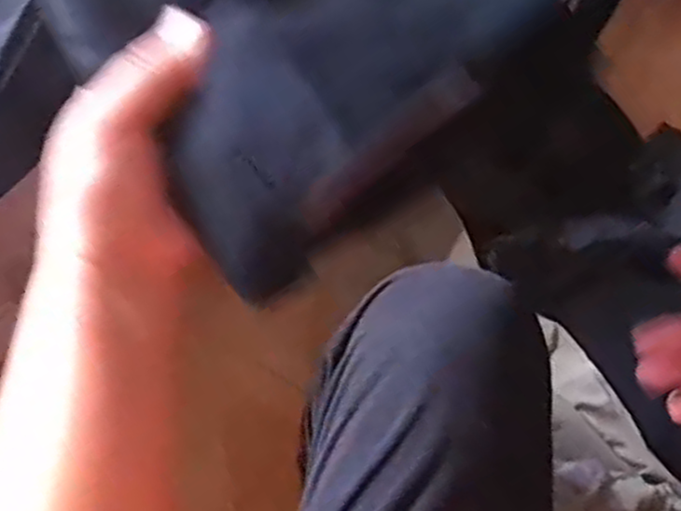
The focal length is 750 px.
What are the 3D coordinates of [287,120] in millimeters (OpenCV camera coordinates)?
(-23, -57, 311)

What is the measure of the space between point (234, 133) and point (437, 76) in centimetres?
9.1

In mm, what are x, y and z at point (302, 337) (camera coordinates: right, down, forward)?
(-55, 106, 988)

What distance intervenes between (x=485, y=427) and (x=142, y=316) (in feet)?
0.882

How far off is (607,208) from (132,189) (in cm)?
85.9

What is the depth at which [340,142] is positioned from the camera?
31.5cm

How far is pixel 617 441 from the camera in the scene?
2.802ft

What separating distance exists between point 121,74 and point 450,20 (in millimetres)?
145

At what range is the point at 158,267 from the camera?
1.084 ft

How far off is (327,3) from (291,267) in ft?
0.391

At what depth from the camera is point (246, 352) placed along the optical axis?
3.162ft

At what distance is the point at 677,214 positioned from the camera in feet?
3.369

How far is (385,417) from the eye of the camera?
472mm

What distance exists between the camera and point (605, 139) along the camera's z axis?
106.4 cm

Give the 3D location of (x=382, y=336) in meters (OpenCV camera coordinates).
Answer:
(0.025, 0.053, 0.507)

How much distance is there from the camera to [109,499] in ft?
1.001

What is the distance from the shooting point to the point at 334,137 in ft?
1.032

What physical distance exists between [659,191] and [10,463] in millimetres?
942

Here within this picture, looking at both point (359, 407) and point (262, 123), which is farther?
point (359, 407)
